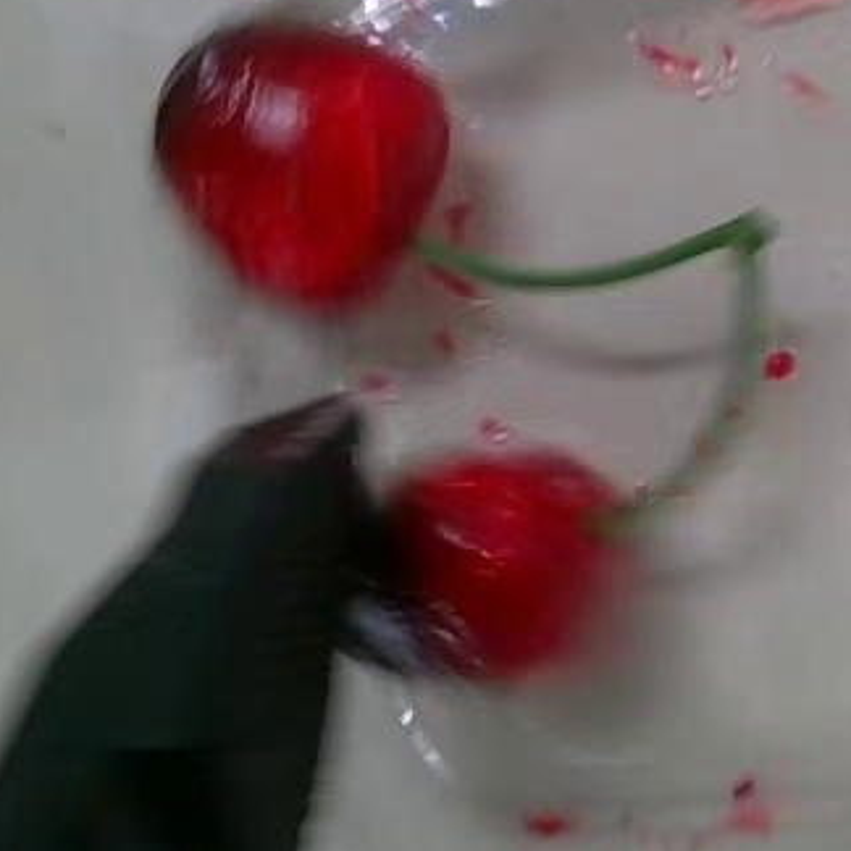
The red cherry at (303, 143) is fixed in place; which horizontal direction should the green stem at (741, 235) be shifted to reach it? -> left
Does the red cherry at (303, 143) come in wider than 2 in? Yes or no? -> No.
